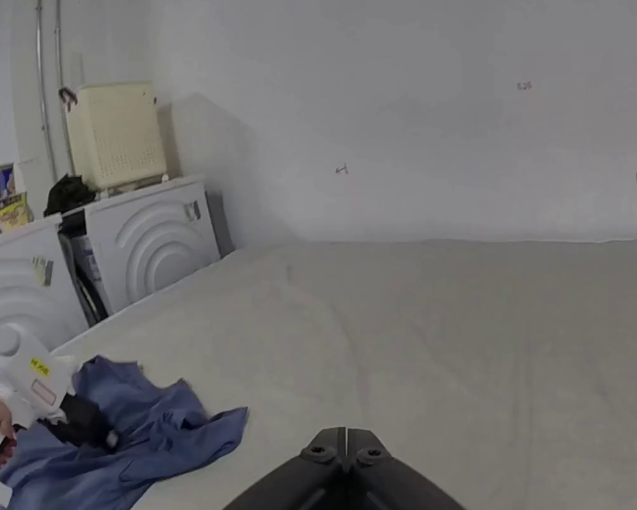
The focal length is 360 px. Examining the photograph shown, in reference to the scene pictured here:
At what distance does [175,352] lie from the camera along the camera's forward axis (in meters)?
0.657

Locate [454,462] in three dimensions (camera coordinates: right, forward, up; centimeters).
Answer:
(13.5, 30.5, -21.0)

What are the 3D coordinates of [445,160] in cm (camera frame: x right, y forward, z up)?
(39.5, 105.7, 30.0)

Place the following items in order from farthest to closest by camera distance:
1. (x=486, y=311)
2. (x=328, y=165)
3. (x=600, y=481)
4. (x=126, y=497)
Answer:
(x=328, y=165) > (x=486, y=311) > (x=126, y=497) > (x=600, y=481)

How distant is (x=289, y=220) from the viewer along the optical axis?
144.8 centimetres

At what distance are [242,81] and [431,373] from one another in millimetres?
1346

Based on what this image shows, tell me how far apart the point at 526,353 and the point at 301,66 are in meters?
1.188

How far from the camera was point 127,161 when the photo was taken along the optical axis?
138.3cm

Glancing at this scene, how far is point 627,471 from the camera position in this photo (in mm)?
213

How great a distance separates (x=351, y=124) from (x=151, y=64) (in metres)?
1.226

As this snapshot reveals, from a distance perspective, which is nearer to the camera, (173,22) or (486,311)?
(486,311)

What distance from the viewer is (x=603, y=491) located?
0.208 meters

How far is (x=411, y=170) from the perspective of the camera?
1126 millimetres

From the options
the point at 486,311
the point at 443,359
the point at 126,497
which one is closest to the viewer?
the point at 126,497

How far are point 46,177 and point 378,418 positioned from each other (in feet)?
6.677

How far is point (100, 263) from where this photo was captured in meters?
1.056

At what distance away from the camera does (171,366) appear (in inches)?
23.84

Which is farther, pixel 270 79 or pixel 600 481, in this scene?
pixel 270 79

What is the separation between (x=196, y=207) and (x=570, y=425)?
1.424 m

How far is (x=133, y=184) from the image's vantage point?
1422mm

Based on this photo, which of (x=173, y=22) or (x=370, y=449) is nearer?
(x=370, y=449)

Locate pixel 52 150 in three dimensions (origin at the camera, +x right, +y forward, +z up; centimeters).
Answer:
(-146.5, 158.1, 58.4)

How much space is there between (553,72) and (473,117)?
11.33 inches
